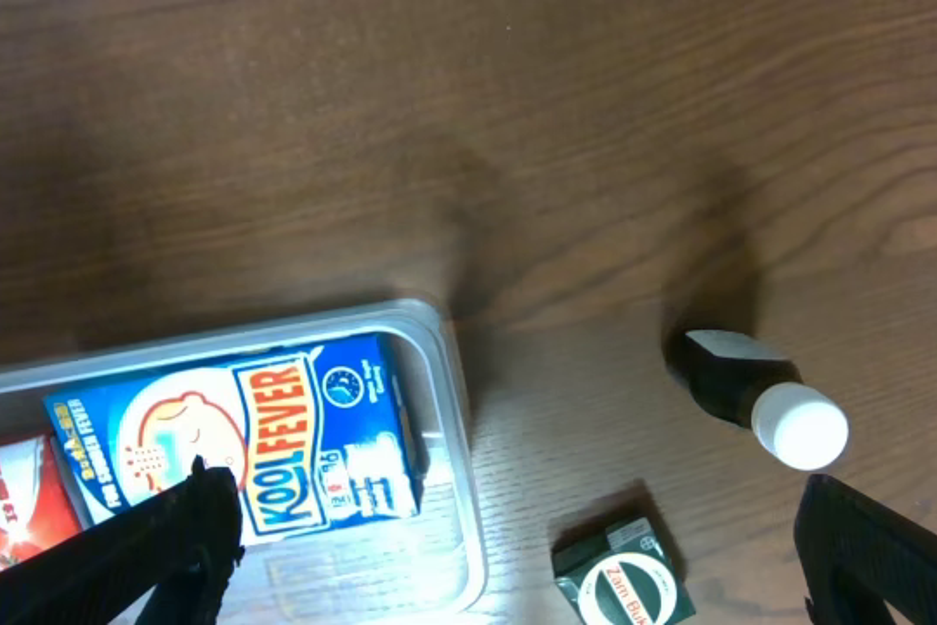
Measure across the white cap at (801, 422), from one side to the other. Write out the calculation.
Actual size ≈ 2.8 cm
Edge pixels: (776, 455), (822, 396)
Size in pixels = √((822 − 776)² + (455 − 396)²) = 75 px
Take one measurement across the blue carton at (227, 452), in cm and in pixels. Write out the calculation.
Actual size ≈ 16.7 cm
Edge pixels: (76, 479), (403, 422)
Size in pixels = √((403 − 76)² + (479 − 422)²) = 332 px
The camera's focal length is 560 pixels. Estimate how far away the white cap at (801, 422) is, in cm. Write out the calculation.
Distance = focal length × actual size / size in pixels = 560 × 2.8 / 75 = 20.9 cm
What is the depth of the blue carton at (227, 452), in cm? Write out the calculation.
Distance = focal length × actual size / size in pixels = 560 × 16.7 / 332 = 28.2 cm
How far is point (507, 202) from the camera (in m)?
0.302
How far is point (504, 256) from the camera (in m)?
0.308
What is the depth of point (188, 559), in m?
0.081
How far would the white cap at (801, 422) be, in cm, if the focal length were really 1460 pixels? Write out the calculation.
Distance = focal length × actual size / size in pixels = 1460 × 2.8 / 75 = 54.5 cm
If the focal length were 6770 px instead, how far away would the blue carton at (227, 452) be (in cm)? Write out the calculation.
Distance = focal length × actual size / size in pixels = 6770 × 16.7 / 332 = 340.5 cm
